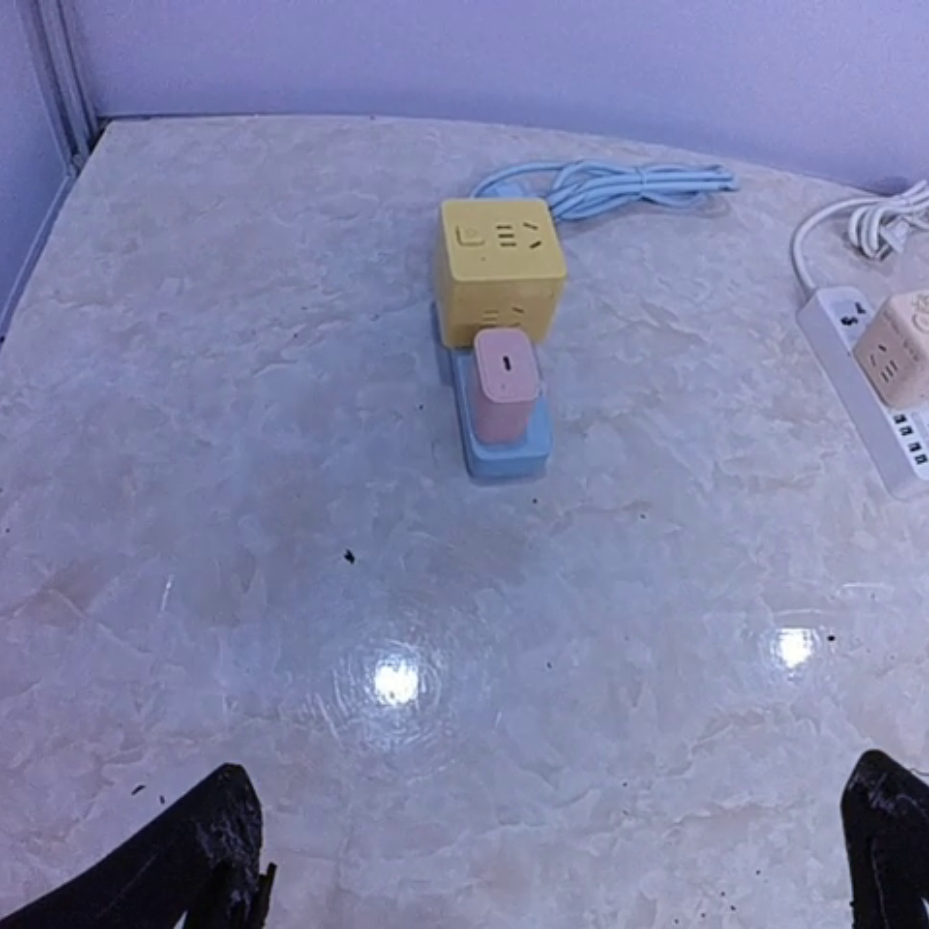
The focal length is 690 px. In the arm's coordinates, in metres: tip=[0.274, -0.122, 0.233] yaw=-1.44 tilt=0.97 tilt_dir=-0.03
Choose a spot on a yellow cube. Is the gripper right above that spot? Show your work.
Yellow cube: pixel (498, 250)
Spot straight below the gripper: (446, 804)
Error right in the picture ≈ 0.010 m
Error up in the picture ≈ 0.254 m
Picture right, in the arm's axes = (cos(yaw), sin(yaw)) = (cos(-1.44), sin(-1.44)) = (0.130, -0.991)
Picture up, in the arm's axes = (-sin(yaw), cos(yaw)) = (0.991, 0.130)
Move = error right * picture right + error up * picture up = 0.010 * (0.130, -0.991) + 0.254 * (0.991, 0.130) = (0.253, 0.023) m
Goal = tip + move = (0.274, -0.122) + (0.253, 0.023) = (0.527, -0.099) m
Length of the move = sqrt(0.253^2 + 0.023^2) = 0.254 m
Lined up (within 0.02 m)? 0.254 >= 0.02, so no
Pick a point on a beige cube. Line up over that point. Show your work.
Beige cube: pixel (916, 343)
Spot straight below the gripper: (446, 804)
Error right in the picture ≈ 0.266 m
Error up in the picture ≈ 0.237 m
Picture right, in the arm's axes = (cos(yaw), sin(yaw)) = (cos(-1.44), sin(-1.44)) = (0.130, -0.991)
Picture up, in the arm's axes = (-sin(yaw), cos(yaw)) = (0.991, 0.130)
Move = error right * picture right + error up * picture up = 0.266 * (0.130, -0.991) + 0.237 * (0.991, 0.130) = (0.269, -0.233) m
Goal = tip + move = (0.274, -0.122) + (0.269, -0.233) = (0.543, -0.355) m
Length of the move = sqrt(0.269^2 + (-0.233)^2) = 0.356 m
Lined up to begin with (within 0.02 m)? 0.356 >= 0.02, so no
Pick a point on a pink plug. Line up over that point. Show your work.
Pink plug: pixel (508, 372)
Spot straight below the gripper: (446, 804)
Error right in the picture ≈ 0.018 m
Error up in the picture ≈ 0.191 m
Picture right, in the arm's axes = (cos(yaw), sin(yaw)) = (cos(-1.44), sin(-1.44)) = (0.130, -0.991)
Picture up, in the arm's axes = (-sin(yaw), cos(yaw)) = (0.991, 0.130)
Move = error right * picture right + error up * picture up = 0.018 * (0.130, -0.991) + 0.191 * (0.991, 0.130) = (0.192, 0.007) m
Goal = tip + move = (0.274, -0.122) + (0.192, 0.007) = (0.466, -0.115) m
Length of the move = sqrt(0.192^2 + 0.007^2) = 0.192 m
Lined up to begin with (within 0.02 m)? 0.192 >= 0.02, so no
